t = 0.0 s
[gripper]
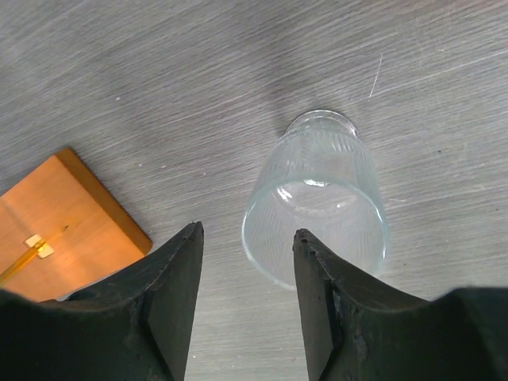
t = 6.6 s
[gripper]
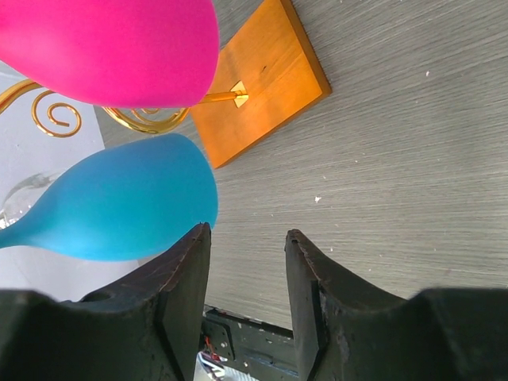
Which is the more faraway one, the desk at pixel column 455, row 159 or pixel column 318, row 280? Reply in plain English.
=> Looks like the desk at pixel column 455, row 159.
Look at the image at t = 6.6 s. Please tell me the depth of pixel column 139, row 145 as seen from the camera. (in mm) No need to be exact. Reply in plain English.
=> That's 235 mm.
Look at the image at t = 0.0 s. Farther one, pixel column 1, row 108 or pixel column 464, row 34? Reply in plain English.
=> That would be pixel column 1, row 108.
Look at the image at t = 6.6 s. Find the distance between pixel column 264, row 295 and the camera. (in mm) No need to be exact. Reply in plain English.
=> Approximately 517 mm.
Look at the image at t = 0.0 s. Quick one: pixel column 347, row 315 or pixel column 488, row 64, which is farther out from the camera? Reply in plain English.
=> Pixel column 488, row 64 is further away.
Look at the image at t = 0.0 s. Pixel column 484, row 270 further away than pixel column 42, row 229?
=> no
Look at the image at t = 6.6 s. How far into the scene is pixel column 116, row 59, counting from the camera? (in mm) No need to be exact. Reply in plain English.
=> It's about 172 mm away.
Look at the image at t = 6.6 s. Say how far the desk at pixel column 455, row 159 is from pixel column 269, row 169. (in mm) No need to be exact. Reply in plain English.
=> Looks like 216 mm.
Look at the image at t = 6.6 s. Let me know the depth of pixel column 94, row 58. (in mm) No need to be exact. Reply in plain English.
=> That's 168 mm.
